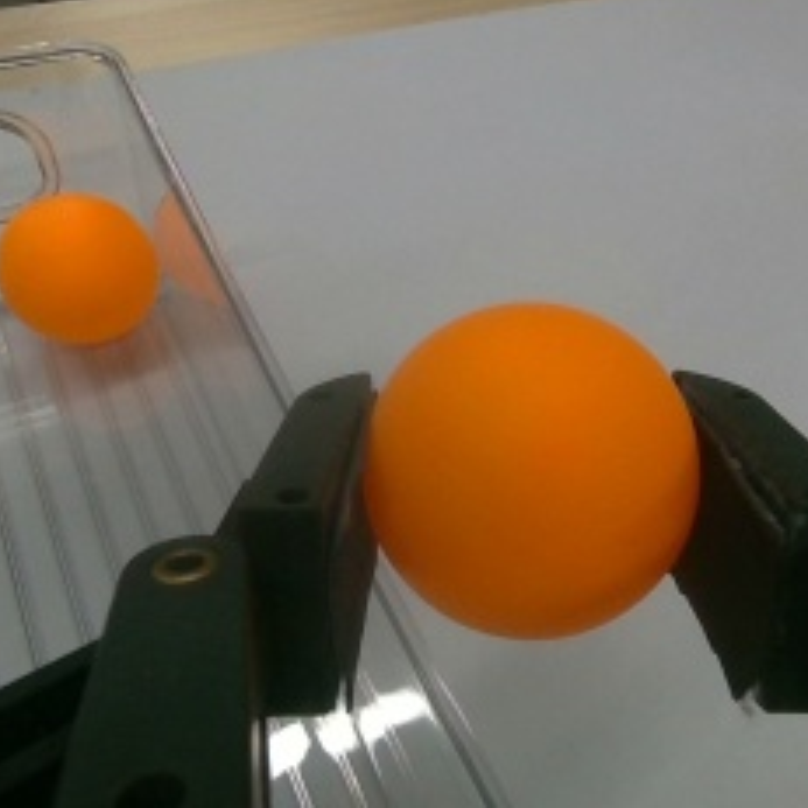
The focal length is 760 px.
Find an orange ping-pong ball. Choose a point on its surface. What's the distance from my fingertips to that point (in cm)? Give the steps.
Where the fingertips would meet: pixel (513, 438), depth ≈ 11.4 cm
Orange ping-pong ball: pixel (533, 456), depth ≈ 6.7 cm
Ahead = object depth - fingertip depth = 6.7 - 11.4 = -4.7 cm
Right of the fingertips ≈ -0.2 cm
Down from the fingertips ≈ -0.1 cm
Straight-line distance = sqrt(ahead^2 + right^2 + down^2) = sqrt((-4.7)^2 + (-0.2)^2 + (-0.1)^2) = 4.7 cm
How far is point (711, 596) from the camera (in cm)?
8.0
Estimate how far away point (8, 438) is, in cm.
19.9
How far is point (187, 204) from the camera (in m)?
0.157
